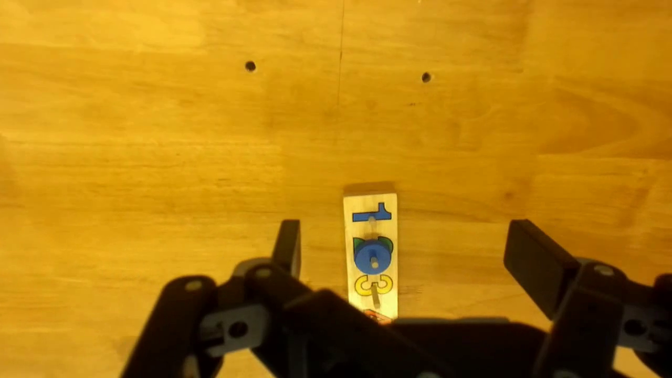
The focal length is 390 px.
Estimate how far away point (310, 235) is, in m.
0.40
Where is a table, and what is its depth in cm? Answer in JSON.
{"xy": [157, 174], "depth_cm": 37.5}
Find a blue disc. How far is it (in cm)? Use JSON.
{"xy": [369, 252], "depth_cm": 39.2}
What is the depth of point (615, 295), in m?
0.10
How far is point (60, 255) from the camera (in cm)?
40.2
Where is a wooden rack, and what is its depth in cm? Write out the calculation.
Location: (386, 229)
Edge pixels: (346, 253), (397, 252)
Apparent size = √((397 - 346)² + (253 - 252)²) = 51 px
True size ≈ 5.4 cm
Depth = focal length × true size / apparent size = 390 × 5.4 / 51 = 41.3 cm
